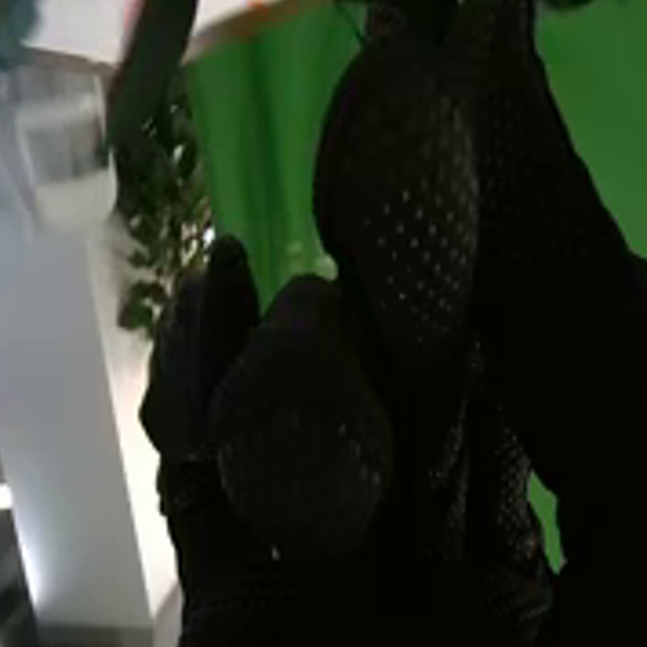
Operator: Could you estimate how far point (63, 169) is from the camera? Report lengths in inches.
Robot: It's roughly 98.6 inches from the lens.
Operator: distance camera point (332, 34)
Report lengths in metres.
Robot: It's about 1.258 metres away.
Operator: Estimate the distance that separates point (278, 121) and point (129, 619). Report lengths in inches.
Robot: Just about 102.3 inches.
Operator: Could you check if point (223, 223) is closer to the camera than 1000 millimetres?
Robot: No.
